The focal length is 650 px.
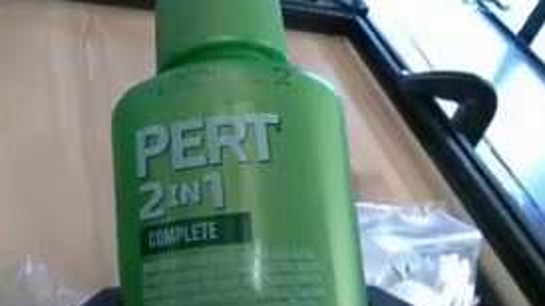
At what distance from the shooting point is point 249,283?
0.283 feet

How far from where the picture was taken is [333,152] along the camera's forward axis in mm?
101

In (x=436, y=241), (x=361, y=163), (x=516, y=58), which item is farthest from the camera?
(x=516, y=58)

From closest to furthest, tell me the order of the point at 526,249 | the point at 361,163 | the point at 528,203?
the point at 526,249 < the point at 361,163 < the point at 528,203

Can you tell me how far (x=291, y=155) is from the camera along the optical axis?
95mm

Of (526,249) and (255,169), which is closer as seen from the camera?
(255,169)

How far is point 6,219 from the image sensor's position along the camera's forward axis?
1.023 feet

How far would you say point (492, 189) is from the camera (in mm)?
456

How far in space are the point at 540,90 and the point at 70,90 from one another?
2.71 m

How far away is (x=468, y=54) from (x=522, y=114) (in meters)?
0.42

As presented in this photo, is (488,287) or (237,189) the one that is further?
(488,287)

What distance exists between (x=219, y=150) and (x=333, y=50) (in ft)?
1.63

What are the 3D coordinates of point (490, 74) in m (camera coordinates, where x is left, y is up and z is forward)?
(-0.875, 0.315, 2.805)

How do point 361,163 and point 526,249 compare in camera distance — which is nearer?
point 526,249

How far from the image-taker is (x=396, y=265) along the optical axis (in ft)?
0.92

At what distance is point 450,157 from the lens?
48.4cm

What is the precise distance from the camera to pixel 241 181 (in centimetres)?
9.1

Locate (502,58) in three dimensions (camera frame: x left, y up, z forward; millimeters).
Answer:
(-976, 401, 2976)

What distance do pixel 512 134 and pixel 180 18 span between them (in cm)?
248.9

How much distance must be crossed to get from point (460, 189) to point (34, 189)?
28.6 centimetres

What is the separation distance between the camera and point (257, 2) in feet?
0.35

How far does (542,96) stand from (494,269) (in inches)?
101.56

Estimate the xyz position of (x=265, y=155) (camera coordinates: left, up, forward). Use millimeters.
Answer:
(1, -1, 94)
